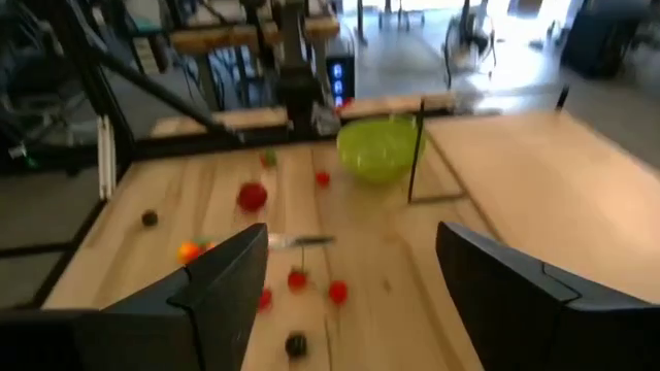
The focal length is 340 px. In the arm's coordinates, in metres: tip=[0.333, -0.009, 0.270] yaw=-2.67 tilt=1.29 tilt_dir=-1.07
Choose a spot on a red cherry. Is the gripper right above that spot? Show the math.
Red cherry: pixel (253, 195)
Spot straight below the gripper: below the image
Error right in the image ≈ -0.157 m
Error up in the image ≈ 0.343 m
Image right, in the arm's axes = (cos(yaw), sin(yaw)) = (cos(-2.67), sin(-2.67)) = (-0.891, -0.454)
Image up, in the arm's axes = (-sin(yaw), cos(yaw)) = (0.454, -0.891)
Move = error right * image right + error up * image up = -0.157 * (-0.891, -0.454) + 0.343 * (0.454, -0.891) = (0.296, -0.234) m
Target = tip + move = (0.333, -0.009) + (0.296, -0.234) = (0.629, -0.243) m
Length of the move = sqrt(0.296^2 + (-0.234)^2) = 0.377 m
Lined up (within 0.02 m)? 0.377 >= 0.02, so no
